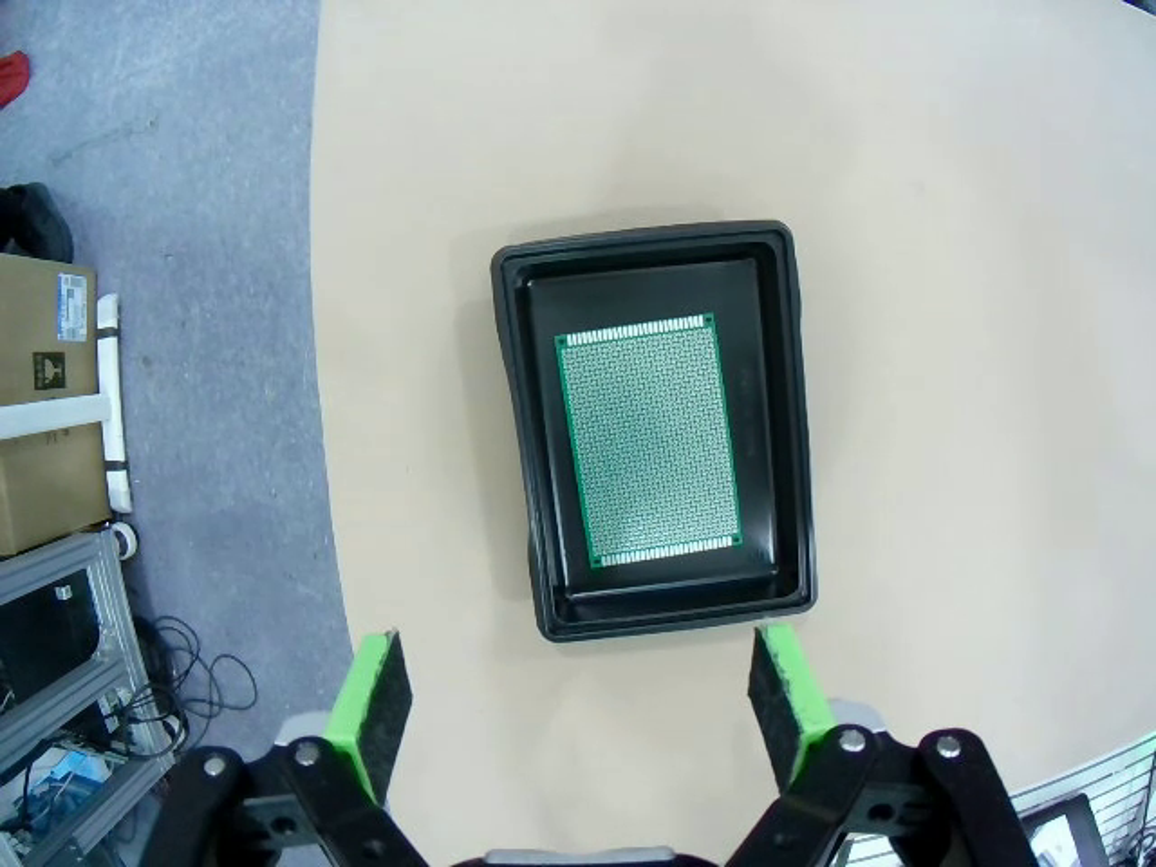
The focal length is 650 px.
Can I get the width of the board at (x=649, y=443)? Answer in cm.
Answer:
From the image, the width of the board at (x=649, y=443) is estimated at 7.9 cm.
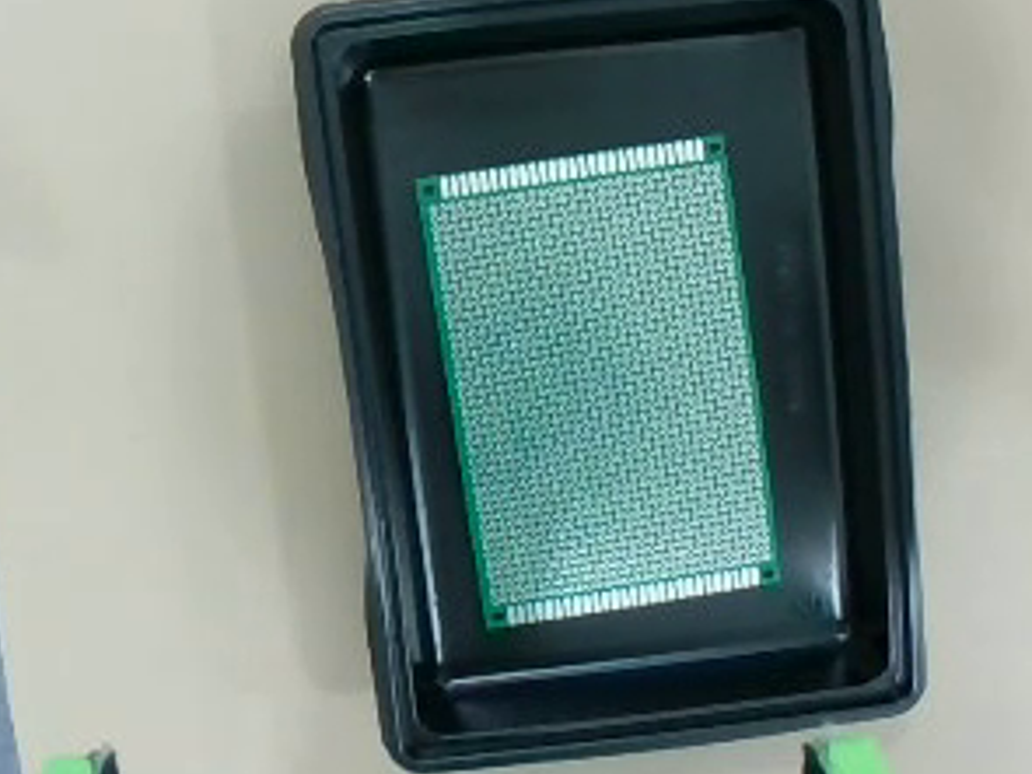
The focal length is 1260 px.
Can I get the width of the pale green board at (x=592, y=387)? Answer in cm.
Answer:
From the image, the width of the pale green board at (x=592, y=387) is estimated at 7.9 cm.
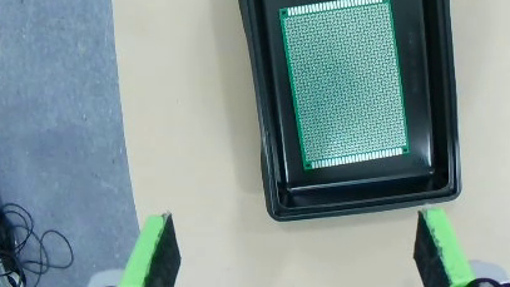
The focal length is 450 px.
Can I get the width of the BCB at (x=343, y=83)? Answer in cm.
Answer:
From the image, the width of the BCB at (x=343, y=83) is estimated at 8.0 cm.
